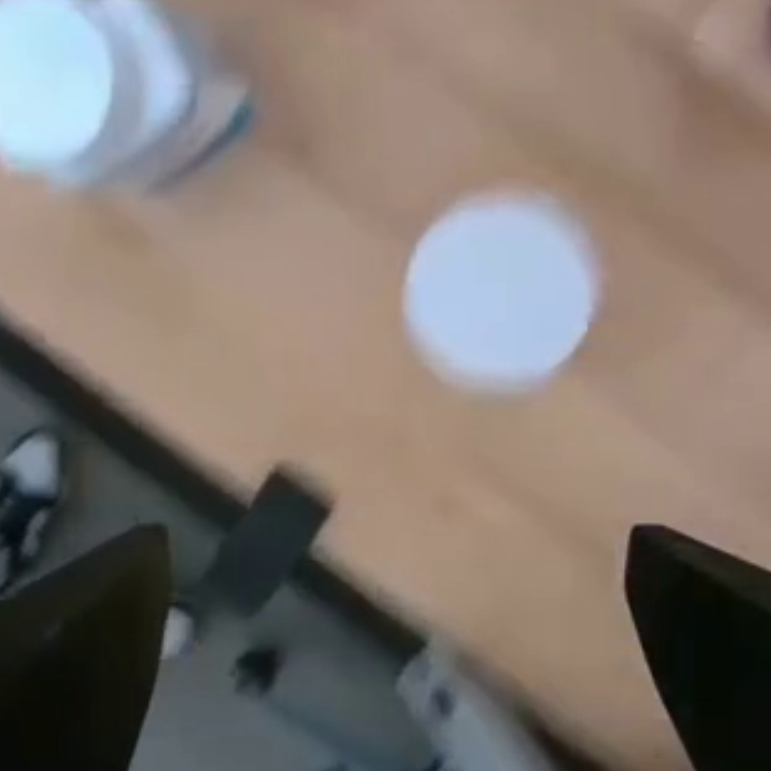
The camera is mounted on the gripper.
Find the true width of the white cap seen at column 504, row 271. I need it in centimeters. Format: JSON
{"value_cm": 4}
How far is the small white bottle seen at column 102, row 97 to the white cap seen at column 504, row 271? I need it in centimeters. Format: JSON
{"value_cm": 10}
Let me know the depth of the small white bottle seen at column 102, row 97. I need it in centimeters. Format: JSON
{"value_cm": 18}
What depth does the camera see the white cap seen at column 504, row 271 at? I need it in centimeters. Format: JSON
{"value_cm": 18}
